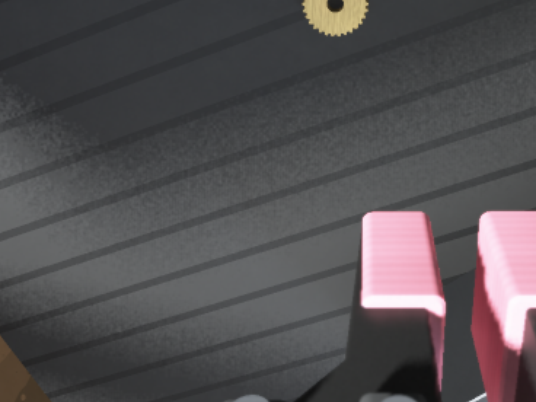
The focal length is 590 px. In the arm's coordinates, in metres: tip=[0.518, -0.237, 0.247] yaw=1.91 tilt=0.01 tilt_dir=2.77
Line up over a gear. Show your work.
Gear: at (329, 15)
Where the gripper would land: (394, 22)
Gap right in the picture ≈ -0.031 m
Gap up in the picture ≈ 0.007 m
Picture right, in the arm's axes = (cos(yaw), sin(yaw)) = (cos(1.91), sin(1.91)) = (-0.333, 0.943)
Picture up, in the arm's axes = (-sin(yaw), cos(yaw)) = (-0.943, -0.333)
Move = gap right · picture right + gap up · picture up = -0.031 · (-0.333, 0.943) + 0.007 · (-0.943, -0.333) = (0.004, -0.032) m
New position = tip + move = (0.518, -0.237) + (0.004, -0.032) = (0.522, -0.269) m
Distance to move = √(0.004² + (-0.032)²) = 0.032 m
Already lined up (within 0.02 m)? 0.032 ≥ 0.02, so no
